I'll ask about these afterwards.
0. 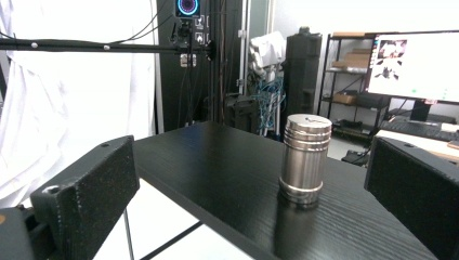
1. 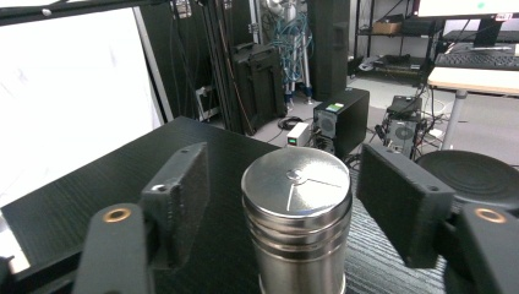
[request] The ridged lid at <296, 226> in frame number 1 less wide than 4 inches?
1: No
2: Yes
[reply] 2
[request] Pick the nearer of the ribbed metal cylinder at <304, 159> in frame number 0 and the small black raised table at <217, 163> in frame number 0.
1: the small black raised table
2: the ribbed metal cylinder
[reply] 2
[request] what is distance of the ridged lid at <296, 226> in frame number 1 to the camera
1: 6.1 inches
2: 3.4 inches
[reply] 2
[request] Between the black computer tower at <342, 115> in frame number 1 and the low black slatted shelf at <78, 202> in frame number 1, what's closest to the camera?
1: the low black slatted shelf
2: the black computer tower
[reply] 1
